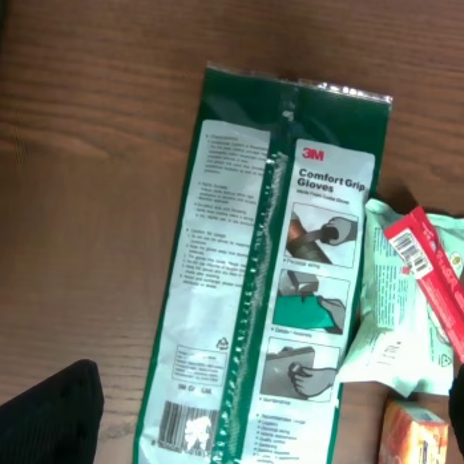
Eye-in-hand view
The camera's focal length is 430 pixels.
Question: How far should I advance the hand so its fingertips are level with the pale green pouch located at (400, 351)? In centimeters, please. Leave out the unit.
Answer: 15.2

Question: How far should I advance the hand so its fingertips are level with the red stick packet located at (412, 238)? In centimeters, please. Leave out the unit.
Answer: 18.4

Question: How far must the arm move sideways so the gripper is aligned with the pale green pouch located at (400, 351)? In centimeters, please. Leave out the unit. Use signs: + is right.
Answer: 8.5

